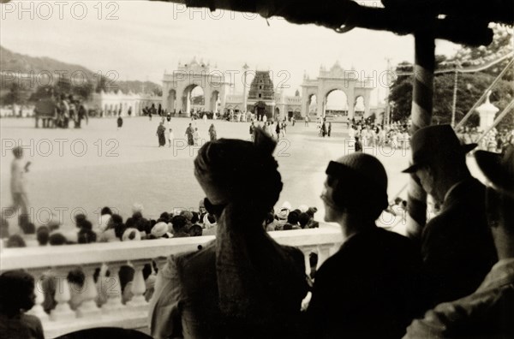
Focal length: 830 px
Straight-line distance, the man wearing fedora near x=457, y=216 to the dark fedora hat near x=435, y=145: 1 ft.
